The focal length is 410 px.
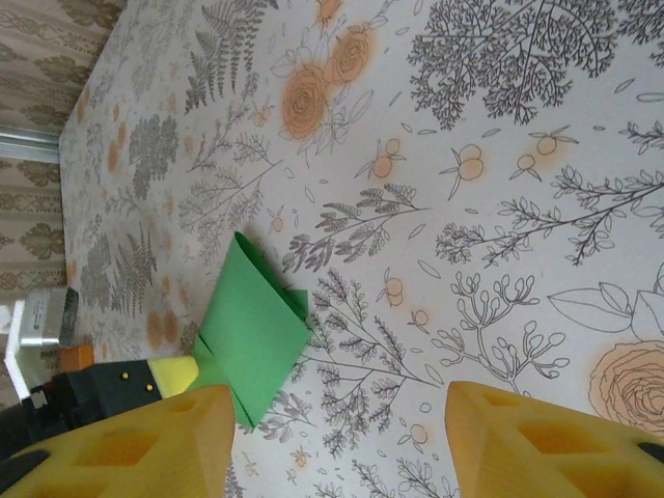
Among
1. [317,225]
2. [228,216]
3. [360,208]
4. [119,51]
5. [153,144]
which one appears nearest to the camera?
[360,208]

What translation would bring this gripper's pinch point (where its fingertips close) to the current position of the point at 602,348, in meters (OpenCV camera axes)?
(0.090, -0.002, 0.044)

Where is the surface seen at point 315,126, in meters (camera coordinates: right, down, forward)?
(-0.011, -0.072, 0.239)

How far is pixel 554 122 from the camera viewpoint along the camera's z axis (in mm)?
148

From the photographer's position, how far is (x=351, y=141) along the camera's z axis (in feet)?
0.719

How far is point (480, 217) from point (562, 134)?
1.67 inches

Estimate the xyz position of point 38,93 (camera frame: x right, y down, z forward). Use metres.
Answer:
(-0.476, -0.249, 0.643)

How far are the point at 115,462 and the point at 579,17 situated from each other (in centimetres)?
18.8

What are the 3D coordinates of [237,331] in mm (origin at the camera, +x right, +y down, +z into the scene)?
(-68, 57, 281)

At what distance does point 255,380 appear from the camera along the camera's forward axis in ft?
0.893

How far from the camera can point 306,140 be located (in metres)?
0.245

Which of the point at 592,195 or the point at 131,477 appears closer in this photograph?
the point at 131,477

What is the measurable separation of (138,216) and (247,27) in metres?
0.248

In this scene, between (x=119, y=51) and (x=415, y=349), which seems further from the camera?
(x=119, y=51)

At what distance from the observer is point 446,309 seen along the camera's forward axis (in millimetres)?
179

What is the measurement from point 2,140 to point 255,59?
0.685 meters

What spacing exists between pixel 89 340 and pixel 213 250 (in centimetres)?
38.5

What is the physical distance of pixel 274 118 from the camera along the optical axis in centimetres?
26.8

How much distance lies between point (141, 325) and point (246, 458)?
0.215 metres

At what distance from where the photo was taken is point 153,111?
41.3 centimetres

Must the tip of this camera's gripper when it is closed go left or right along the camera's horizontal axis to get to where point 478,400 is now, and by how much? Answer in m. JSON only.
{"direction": "right", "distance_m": 0.027}

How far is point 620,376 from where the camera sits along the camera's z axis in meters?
0.134

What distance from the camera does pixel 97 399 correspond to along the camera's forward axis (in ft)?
0.823

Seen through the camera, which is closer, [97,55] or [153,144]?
[153,144]

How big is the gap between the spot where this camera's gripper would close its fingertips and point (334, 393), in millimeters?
143

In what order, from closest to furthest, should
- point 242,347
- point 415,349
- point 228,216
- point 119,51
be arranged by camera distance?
1. point 415,349
2. point 242,347
3. point 228,216
4. point 119,51

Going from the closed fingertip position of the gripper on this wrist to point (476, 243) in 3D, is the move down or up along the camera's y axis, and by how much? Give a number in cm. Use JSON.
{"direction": "up", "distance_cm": 3.8}
